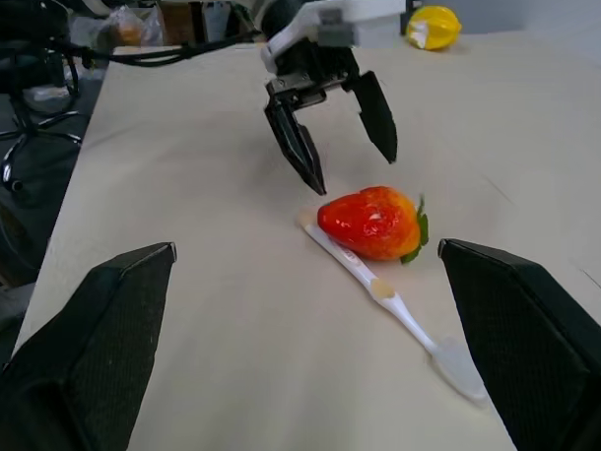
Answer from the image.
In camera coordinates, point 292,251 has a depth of 28.7 centimetres.
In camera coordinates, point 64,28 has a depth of 30.2 centimetres.
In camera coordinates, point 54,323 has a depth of 6.1 centimetres.
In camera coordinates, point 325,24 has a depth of 22.2 centimetres.
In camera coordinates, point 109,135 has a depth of 39.9 centimetres.
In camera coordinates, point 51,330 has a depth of 6.0 centimetres.
